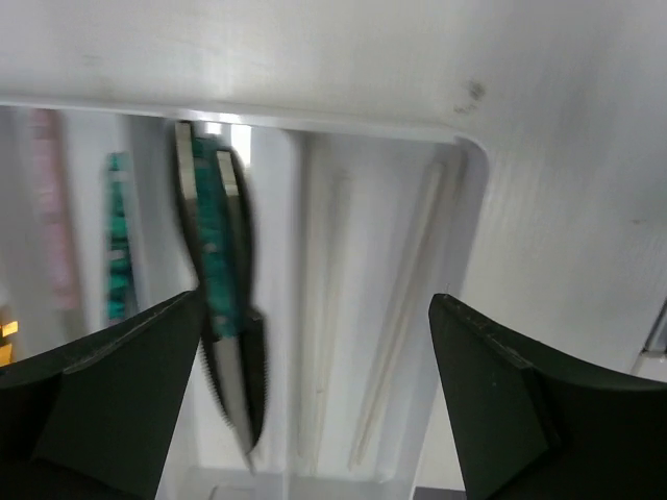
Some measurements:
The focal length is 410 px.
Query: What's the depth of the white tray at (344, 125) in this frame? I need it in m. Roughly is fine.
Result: 0.19 metres
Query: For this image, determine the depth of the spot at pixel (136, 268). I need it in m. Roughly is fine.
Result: 0.23 metres
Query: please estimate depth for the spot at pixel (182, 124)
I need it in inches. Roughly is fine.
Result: 8 inches
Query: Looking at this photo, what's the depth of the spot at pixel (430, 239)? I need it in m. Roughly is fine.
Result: 0.23 metres
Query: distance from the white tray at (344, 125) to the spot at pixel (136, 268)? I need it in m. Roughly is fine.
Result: 0.14 metres
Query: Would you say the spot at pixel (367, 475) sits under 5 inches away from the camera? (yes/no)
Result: no
